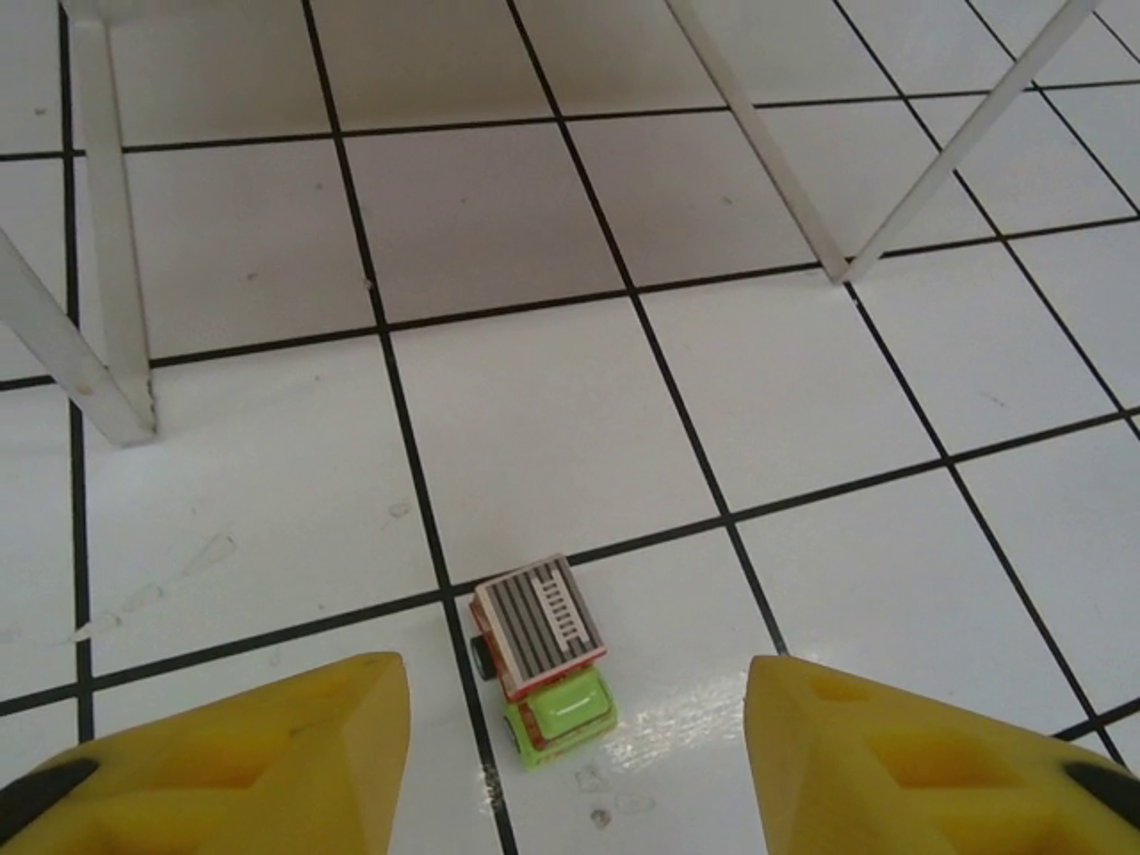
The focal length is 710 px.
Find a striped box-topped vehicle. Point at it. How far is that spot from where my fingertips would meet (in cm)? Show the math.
Where the fingertips would meet: pixel (577, 688), depth ≈ 9.4 cm
Striped box-topped vehicle: pixel (537, 642), depth ≈ 18.1 cm
Forward = object depth - fingertip depth = 18.1 - 9.4 = 8.7 cm
Right of the fingertips ≈ -0.9 cm
Down from the fingertips ≈ 2.0 cm
Distance = √(forward² + right² + down²) = √(8.7² + (-0.9)² + 2.0²) = 9.0 cm
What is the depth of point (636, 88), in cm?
34.5
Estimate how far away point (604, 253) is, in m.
0.293
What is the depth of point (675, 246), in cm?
30.2
